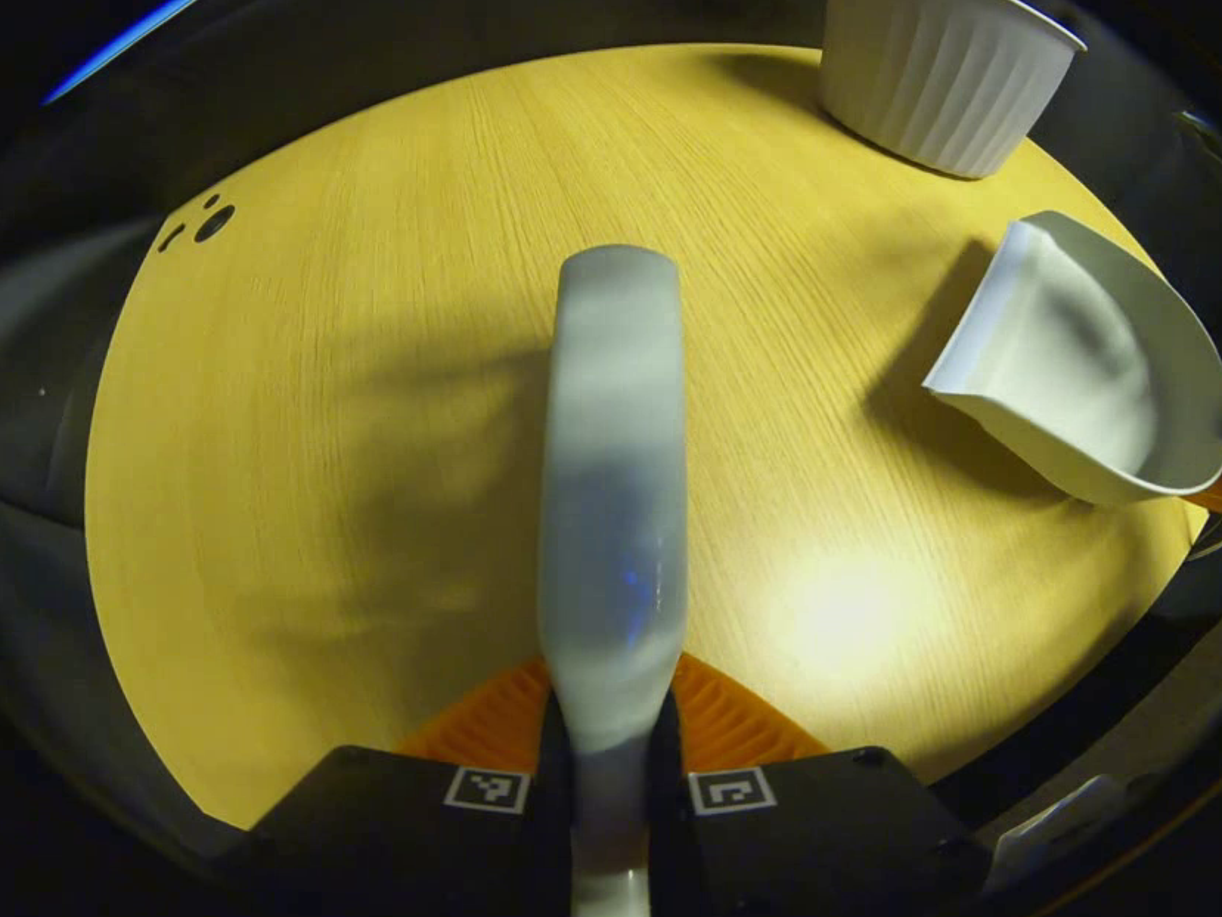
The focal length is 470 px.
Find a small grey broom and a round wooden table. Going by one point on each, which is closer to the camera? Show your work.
Small grey broom: at (613, 492), depth ≈ 9.7 cm
Round wooden table: at (325, 417), depth ≈ 18.9 cm
Comparison: 9.7 < 18.9
Closer: small grey broom
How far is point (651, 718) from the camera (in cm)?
9.3
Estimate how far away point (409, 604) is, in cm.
16.2
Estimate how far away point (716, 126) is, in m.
0.232
